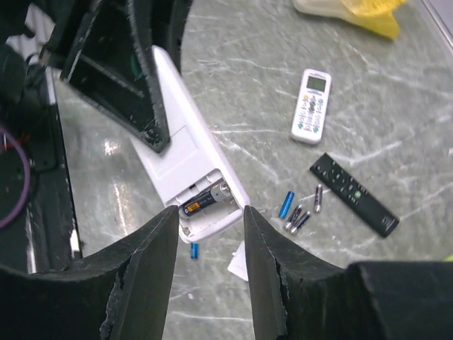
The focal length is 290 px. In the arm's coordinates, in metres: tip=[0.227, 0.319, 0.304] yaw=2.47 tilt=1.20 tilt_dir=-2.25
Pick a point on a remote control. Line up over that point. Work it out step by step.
Remote control: at (369, 209)
Going straight down, the gripper lands at: (211, 227)
Error right in the image ≈ 0.233 m
Error up in the image ≈ 0.067 m
Image right, in the arm's axes = (cos(yaw), sin(yaw)) = (cos(2.47), sin(2.47)) = (-0.783, 0.622)
Image up, in the arm's axes = (-sin(yaw), cos(yaw)) = (-0.622, -0.783)
Move = error right * image right + error up * image up = 0.233 * (-0.783, 0.622) + 0.067 * (-0.622, -0.783) = (-0.224, 0.092) m
New position = tip + move = (0.227, 0.319) + (-0.224, 0.092) = (0.003, 0.411) m
Length of the move = sqrt((-0.224)^2 + 0.092^2) = 0.242 m
Lined up already (within 0.02 m)? 0.242 >= 0.02, so no
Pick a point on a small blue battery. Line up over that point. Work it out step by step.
Small blue battery: at (284, 209)
Going straight down, the gripper lands at: (211, 227)
Error right in the image ≈ 0.106 m
Error up in the image ≈ 0.066 m
Image right, in the arm's axes = (cos(yaw), sin(yaw)) = (cos(2.47), sin(2.47)) = (-0.783, 0.622)
Image up, in the arm's axes = (-sin(yaw), cos(yaw)) = (-0.622, -0.783)
Move = error right * image right + error up * image up = 0.106 * (-0.783, 0.622) + 0.066 * (-0.622, -0.783) = (-0.124, 0.014) m
New position = tip + move = (0.227, 0.319) + (-0.124, 0.014) = (0.103, 0.333) m
Length of the move = sqrt((-0.124)^2 + 0.014^2) = 0.125 m
Lined up already (within 0.02 m)? 0.125 >= 0.02, so no
